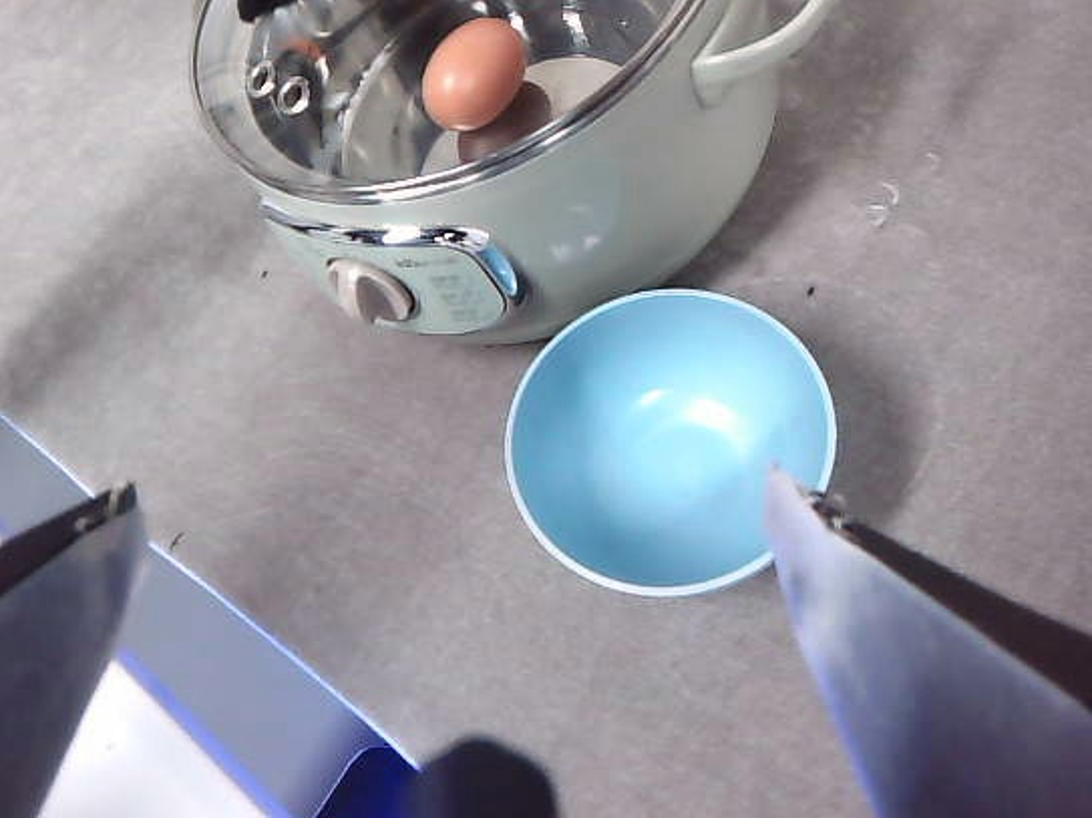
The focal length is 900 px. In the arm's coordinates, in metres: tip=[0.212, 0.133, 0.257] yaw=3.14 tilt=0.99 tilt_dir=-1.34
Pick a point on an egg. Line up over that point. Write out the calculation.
Egg: at (473, 71)
Going straight down, the gripper lands at: (684, 763)
Gap right in the image: about -0.047 m
Gap up in the image: about 0.278 m
Image right, in the arm's axes = (cos(yaw), sin(yaw)) = (cos(3.14), sin(3.14)) = (-1.000, 0.002)
Image up, in the arm's axes = (-sin(yaw), cos(yaw)) = (-0.002, -1.000)
Move = gap right * image right + gap up * image up = -0.047 * (-1.000, 0.002) + 0.278 * (-0.002, -1.000) = (0.046, -0.278) m
New position = tip + move = (0.212, 0.133) + (0.046, -0.278) = (0.258, -0.145) m
Distance to move = sqrt(0.046^2 + (-0.278)^2) = 0.282 m
Lined up already (within 0.02 m)? 0.282 >= 0.02, so no
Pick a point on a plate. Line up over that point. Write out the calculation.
Plate: at (672, 437)
Going straight down, the gripper lands at: (684, 763)
Gap right in the image: about 0.013 m
Gap up in the image: about 0.122 m
Image right, in the arm's axes = (cos(yaw), sin(yaw)) = (cos(3.14), sin(3.14)) = (-1.000, 0.002)
Image up, in the arm's axes = (-sin(yaw), cos(yaw)) = (-0.002, -1.000)
Move = gap right * image right + gap up * image up = 0.013 * (-1.000, 0.002) + 0.122 * (-0.002, -1.000) = (-0.013, -0.122) m
New position = tip + move = (0.212, 0.133) + (-0.013, -0.122) = (0.199, 0.011) m
Distance to move = sqrt((-0.013)^2 + (-0.122)^2) = 0.123 m
Lined up already (within 0.02 m)? 0.123 >= 0.02, so no
